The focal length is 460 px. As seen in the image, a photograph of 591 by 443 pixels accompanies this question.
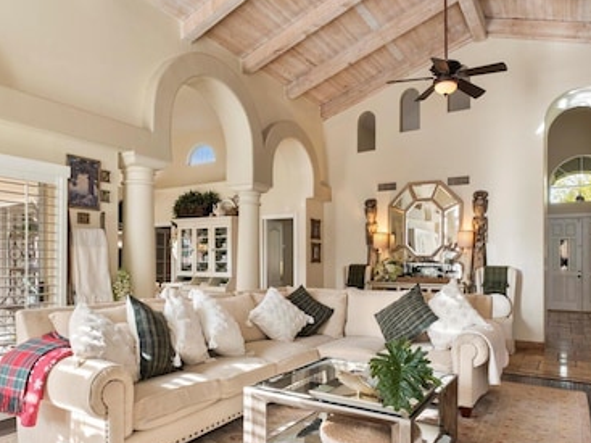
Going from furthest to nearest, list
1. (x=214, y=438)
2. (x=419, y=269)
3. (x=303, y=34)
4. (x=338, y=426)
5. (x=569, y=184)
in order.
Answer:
(x=569, y=184) → (x=419, y=269) → (x=303, y=34) → (x=214, y=438) → (x=338, y=426)

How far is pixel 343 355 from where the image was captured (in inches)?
143

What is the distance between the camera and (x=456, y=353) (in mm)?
3262

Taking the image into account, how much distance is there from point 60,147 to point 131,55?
121 centimetres

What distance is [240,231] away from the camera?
252 inches

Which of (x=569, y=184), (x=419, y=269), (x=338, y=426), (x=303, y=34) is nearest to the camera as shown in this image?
(x=338, y=426)

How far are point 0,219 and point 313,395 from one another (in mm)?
2725

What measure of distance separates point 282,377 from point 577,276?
906 centimetres

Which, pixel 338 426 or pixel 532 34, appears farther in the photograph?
pixel 532 34

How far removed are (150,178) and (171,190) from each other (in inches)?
165

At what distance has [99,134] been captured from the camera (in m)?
4.16

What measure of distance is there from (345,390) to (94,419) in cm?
138

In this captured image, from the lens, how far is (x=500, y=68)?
4.52 metres

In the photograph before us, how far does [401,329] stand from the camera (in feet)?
12.5

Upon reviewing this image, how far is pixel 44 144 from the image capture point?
12.9 ft

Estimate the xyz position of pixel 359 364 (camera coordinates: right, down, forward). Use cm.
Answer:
(47, 103, 318)

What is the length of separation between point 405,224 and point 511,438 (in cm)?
455

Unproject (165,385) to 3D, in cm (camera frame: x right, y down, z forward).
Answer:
(-76, 97, 261)

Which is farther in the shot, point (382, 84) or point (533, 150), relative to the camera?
point (382, 84)

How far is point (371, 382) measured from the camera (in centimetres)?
262

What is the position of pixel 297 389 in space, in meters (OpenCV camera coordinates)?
(0.01, 1.00, 2.64)

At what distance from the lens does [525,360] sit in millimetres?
5280

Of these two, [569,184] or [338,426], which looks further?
[569,184]
